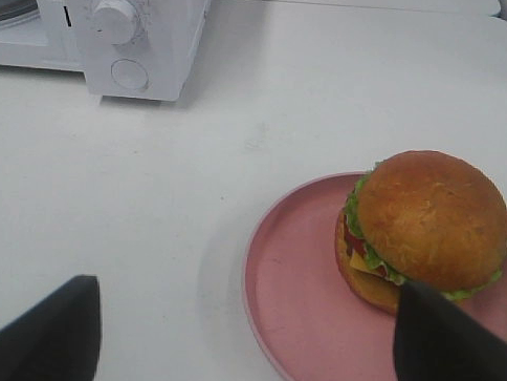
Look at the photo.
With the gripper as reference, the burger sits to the right.
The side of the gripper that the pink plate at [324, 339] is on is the right.
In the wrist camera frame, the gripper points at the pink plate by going down.
